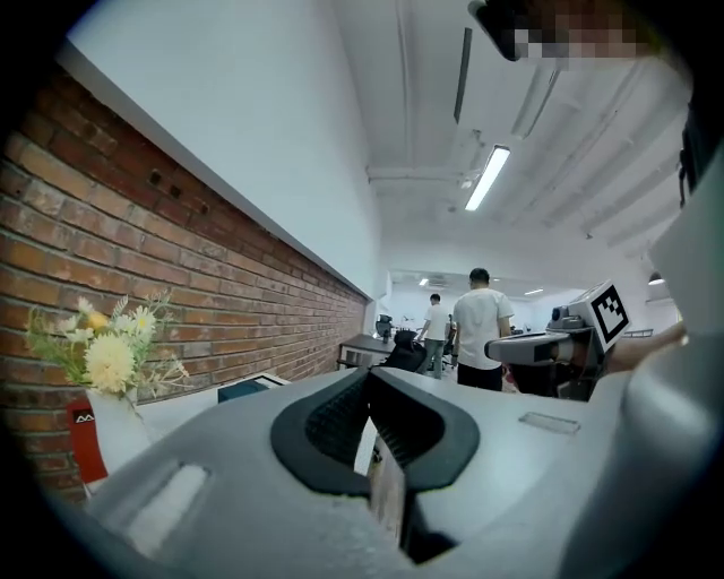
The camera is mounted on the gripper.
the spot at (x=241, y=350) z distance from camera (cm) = 62.4
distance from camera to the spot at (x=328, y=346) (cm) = 161.7
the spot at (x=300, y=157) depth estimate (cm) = 67.0
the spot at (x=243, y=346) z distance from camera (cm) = 63.9
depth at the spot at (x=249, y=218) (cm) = 61.8
